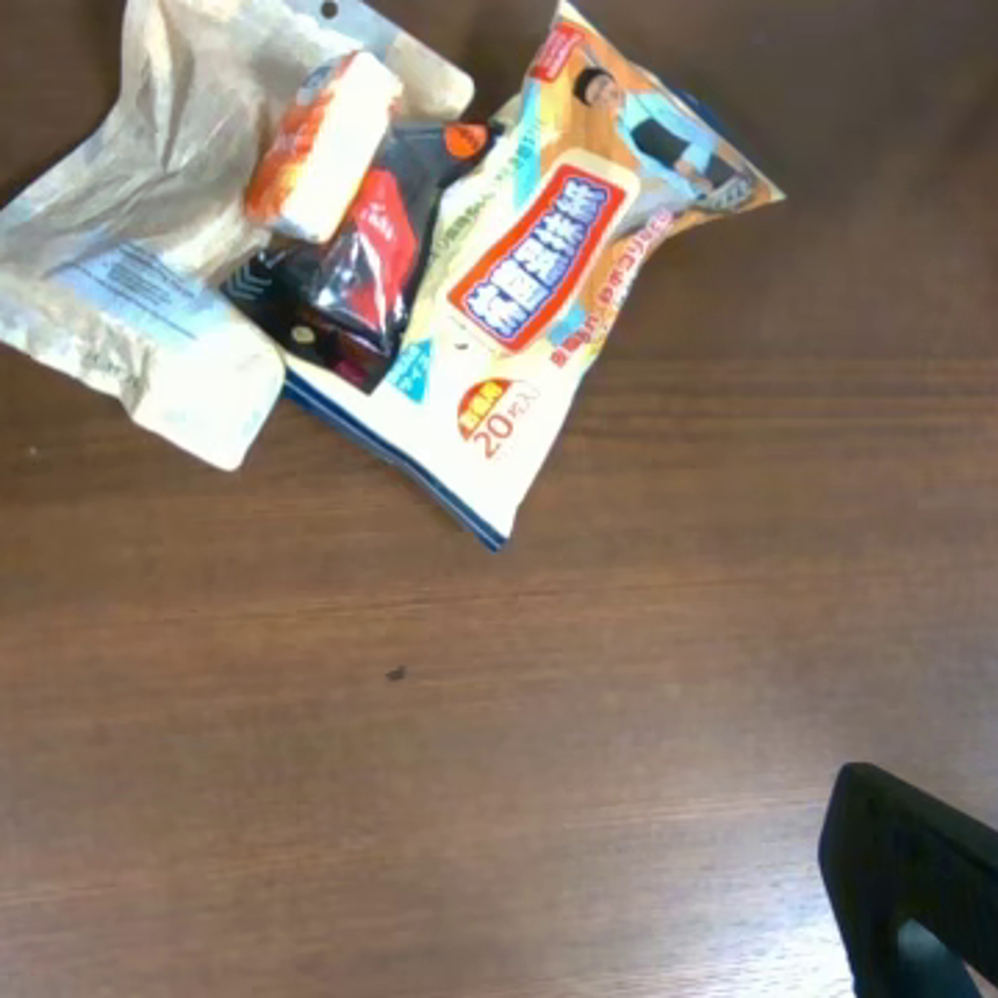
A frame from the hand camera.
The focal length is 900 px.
Right now, the snack packet at (x=611, y=170) is 351 millimetres from the gripper tips.
